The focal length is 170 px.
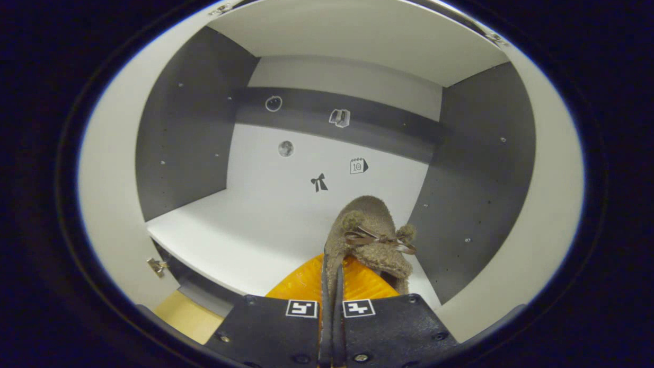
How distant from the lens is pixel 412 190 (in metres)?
0.347

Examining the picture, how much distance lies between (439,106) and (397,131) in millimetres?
137

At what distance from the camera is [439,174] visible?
0.907 ft

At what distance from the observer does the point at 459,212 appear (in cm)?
18.8

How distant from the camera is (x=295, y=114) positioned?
349 millimetres

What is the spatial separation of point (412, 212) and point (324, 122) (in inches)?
11.88

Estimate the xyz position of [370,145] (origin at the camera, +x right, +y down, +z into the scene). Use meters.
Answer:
(0.090, -0.093, 0.341)

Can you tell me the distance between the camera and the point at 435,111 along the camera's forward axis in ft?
0.977

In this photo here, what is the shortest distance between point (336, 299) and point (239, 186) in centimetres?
41.5

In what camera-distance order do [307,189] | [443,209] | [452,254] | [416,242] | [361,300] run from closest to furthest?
[361,300] → [452,254] → [443,209] → [416,242] → [307,189]

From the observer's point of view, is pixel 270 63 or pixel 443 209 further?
pixel 270 63

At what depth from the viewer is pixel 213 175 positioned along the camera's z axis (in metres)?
0.347

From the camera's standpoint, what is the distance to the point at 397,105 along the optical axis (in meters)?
0.312

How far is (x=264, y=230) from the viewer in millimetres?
285

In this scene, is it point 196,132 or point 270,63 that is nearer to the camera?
point 196,132

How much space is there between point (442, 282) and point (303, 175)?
0.353m

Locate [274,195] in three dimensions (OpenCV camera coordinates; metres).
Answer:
(-0.126, 0.032, 0.398)
